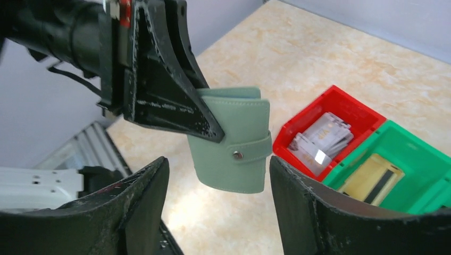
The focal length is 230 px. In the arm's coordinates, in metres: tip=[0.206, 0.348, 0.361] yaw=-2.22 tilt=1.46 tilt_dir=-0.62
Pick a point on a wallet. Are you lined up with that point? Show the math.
Wallet: at (229, 160)
Going straight down, the gripper lands at: (265, 239)
Gap right in the image ≈ -0.006 m
Gap up in the image ≈ 0.032 m
Image right, in the arm's axes = (cos(yaw), sin(yaw)) = (cos(-2.22), sin(-2.22)) = (-0.605, -0.797)
Image up, in the arm's axes = (-sin(yaw), cos(yaw)) = (0.797, -0.605)
Move = gap right × image right + gap up × image up = -0.006 × (-0.605, -0.797) + 0.032 × (0.797, -0.605) = (0.029, -0.015) m
Target = tip + move = (0.206, 0.348) + (0.029, -0.015) = (0.235, 0.333) m
Distance to move = √(0.029² + (-0.015)²) = 0.033 m
Lined up (within 0.02 m)? 0.033 ≥ 0.02, so no
